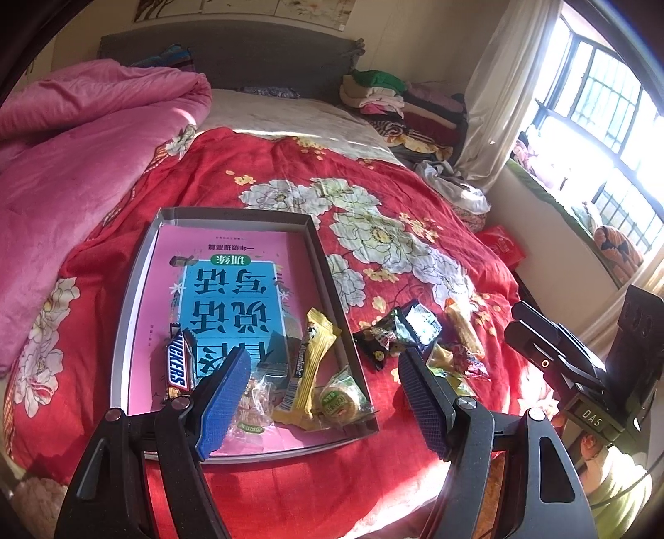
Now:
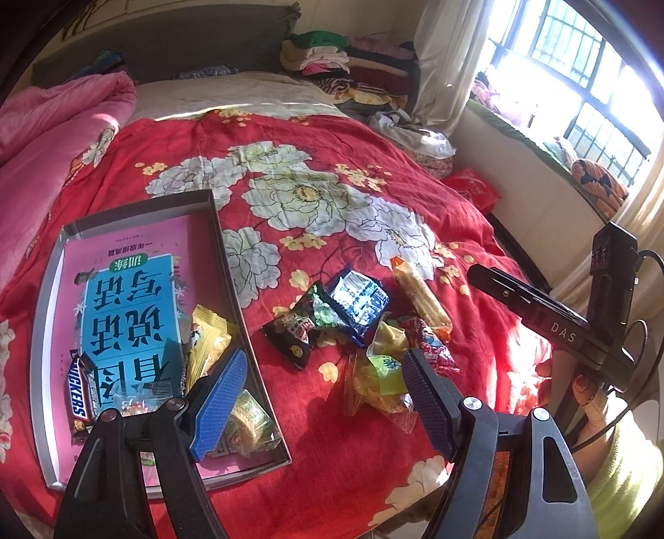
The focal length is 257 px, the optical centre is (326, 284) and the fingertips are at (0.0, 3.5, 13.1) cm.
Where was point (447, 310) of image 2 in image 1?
[481, 344]
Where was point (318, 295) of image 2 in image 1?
[398, 317]
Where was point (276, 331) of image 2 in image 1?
[365, 338]
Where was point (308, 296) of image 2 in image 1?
[391, 317]
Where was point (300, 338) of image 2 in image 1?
[385, 346]
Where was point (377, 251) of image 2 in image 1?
[433, 292]
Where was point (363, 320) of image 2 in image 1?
[425, 341]
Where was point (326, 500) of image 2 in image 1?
[388, 473]
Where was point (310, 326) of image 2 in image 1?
[393, 338]
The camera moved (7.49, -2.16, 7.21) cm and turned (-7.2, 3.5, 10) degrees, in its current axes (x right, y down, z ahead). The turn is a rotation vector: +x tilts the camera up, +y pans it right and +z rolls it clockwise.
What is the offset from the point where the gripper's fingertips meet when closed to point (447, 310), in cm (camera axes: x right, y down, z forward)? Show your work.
Match in image 1: (481, 344)
Lens distortion: too large to triangulate
Estimated depth ≈ 27.4 cm
Right of the camera ≈ 14.1 cm
Down from the camera ≈ 3.1 cm
From the fingertips = (right, down, depth) − fingertips = (14.1, 3.1, 27.4) − (0.0, 3.5, 13.1) = (14.1, -0.4, 14.3) cm
Between the fingers? no
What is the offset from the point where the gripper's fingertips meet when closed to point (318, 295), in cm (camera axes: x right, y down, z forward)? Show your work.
Match in image 1: (398, 317)
Lens distortion: small
With the camera's turn undone = (398, 317) rotated by (7.2, -3.5, -10) degrees = (383, 273)
Parallax in x = 383 − 318 = 65 px
Pixels from centre = 383 − 326 = 57 px
Depth = (focal length × move right − pixels from centre × move ahead) ÷ parallax = (257 × 7.49 − 57 × 7.21) ÷ 65 = (1924.93 − 410.97) ÷ 65 = 1513.96 ÷ 65 = 23.3 cm
Right of the camera = (x − centre x) × depth ÷ focal length = (318 − 326) × 23.3 ÷ 257 = -0.7 cm
Down from the camera = (y − centre y) × depth ÷ focal length = (295 − 284) × 23.3 ÷ 257 = 1.0 cm
From the fingertips = (right, down, depth) − fingertips = (-0.7, 1.0, 23.3) − (0.0, 3.5, 13.1) = (-0.7, -2.5, 10.2) cm
Between the fingers? no
